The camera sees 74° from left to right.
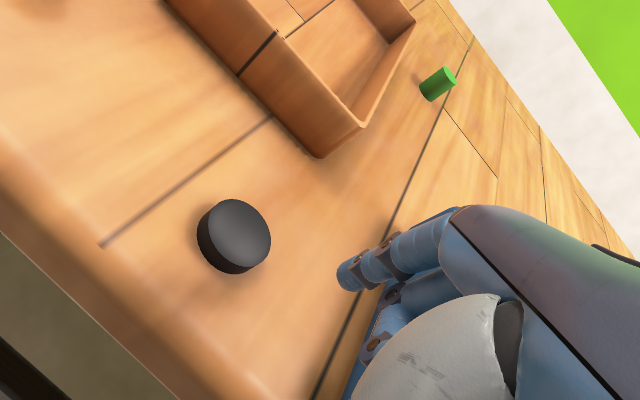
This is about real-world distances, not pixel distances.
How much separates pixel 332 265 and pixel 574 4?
1.76 m

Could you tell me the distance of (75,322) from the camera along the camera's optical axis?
32.47 inches

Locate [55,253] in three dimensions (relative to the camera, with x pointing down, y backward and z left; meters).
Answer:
(0.022, -0.173, 0.108)

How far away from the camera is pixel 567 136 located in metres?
1.79

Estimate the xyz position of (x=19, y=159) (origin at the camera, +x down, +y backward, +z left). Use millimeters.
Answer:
(-16, -165, 117)

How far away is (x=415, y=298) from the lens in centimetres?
14.0

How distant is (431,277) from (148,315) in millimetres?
117

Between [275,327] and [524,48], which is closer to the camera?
[275,327]

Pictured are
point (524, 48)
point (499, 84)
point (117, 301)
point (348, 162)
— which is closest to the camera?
point (117, 301)

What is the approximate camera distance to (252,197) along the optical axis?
23.9 centimetres

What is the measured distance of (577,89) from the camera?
1.68 meters

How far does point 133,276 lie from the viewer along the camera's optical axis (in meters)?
0.17

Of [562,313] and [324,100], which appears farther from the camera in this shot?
[324,100]

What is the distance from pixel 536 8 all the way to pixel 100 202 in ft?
6.02

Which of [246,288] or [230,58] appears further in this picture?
[230,58]

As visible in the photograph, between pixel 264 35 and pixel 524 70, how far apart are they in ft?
5.76

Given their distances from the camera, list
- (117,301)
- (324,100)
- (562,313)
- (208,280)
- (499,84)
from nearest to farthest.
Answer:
1. (562,313)
2. (117,301)
3. (208,280)
4. (324,100)
5. (499,84)

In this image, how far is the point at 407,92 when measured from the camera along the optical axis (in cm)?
47.4

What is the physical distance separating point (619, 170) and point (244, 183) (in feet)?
6.61

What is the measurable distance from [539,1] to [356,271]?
5.912 feet

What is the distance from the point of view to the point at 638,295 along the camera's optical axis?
0.06m

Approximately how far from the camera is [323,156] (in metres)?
0.29

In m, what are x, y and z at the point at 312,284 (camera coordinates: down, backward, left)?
(0.048, -0.240, 0.004)
